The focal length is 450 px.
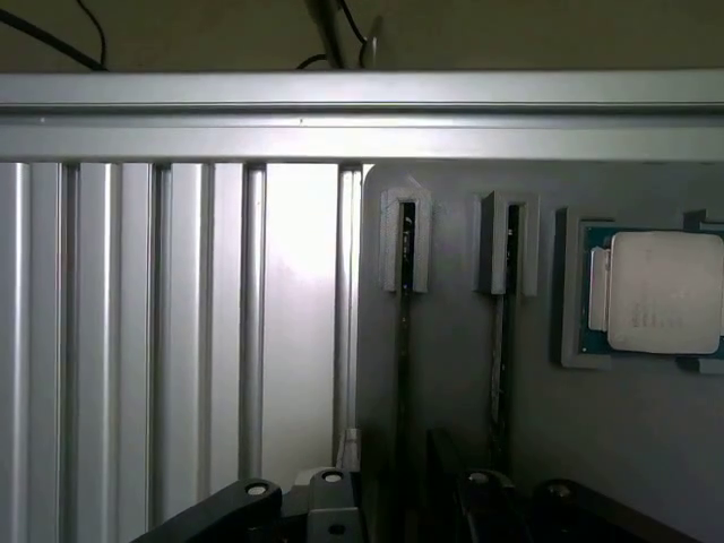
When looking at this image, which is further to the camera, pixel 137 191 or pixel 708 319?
pixel 137 191

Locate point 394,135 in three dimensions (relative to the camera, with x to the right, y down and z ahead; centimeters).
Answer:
(1.3, -5.7, 17.9)

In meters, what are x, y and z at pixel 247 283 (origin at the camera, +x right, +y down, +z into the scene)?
(-0.047, 0.003, 0.185)

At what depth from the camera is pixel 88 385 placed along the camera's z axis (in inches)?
7.37

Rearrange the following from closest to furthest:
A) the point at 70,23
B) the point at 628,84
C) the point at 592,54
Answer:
the point at 628,84 < the point at 592,54 < the point at 70,23

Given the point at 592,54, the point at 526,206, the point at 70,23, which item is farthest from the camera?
the point at 70,23

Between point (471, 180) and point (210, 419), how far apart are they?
0.143 m

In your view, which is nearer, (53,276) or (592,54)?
(53,276)

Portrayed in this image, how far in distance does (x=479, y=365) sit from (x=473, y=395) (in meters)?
0.012

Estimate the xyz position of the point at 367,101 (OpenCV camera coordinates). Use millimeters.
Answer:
(2, -71, 179)

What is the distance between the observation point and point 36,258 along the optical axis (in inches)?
7.42

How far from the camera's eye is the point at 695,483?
165 millimetres

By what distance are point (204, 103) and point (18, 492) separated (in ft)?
0.605

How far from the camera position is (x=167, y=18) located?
41.85 inches

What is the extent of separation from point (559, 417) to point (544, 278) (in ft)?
0.175

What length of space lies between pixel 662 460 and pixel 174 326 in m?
0.198

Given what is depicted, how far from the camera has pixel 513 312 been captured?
0.165 m

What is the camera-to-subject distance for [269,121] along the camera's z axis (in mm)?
185

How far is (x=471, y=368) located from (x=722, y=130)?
0.440 feet

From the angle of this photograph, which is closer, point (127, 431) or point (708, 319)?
point (708, 319)

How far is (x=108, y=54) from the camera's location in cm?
107.3

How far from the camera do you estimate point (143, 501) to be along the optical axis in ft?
0.609

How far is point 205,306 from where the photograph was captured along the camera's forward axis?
184 mm
